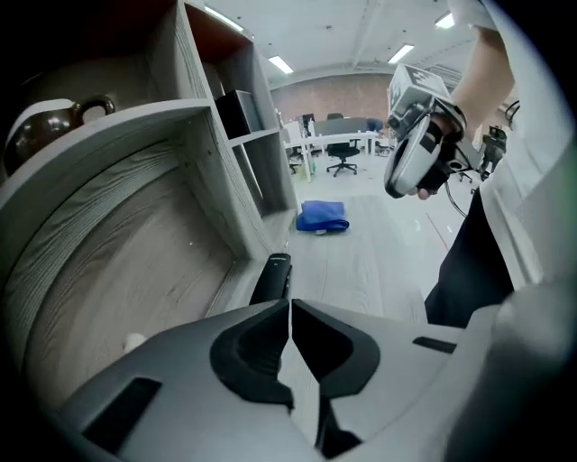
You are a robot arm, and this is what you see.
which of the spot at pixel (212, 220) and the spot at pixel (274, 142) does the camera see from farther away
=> the spot at pixel (274, 142)
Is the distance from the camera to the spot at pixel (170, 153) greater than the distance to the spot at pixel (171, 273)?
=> no
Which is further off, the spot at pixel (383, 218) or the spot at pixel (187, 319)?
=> the spot at pixel (383, 218)
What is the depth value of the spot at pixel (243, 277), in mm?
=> roughly 319mm
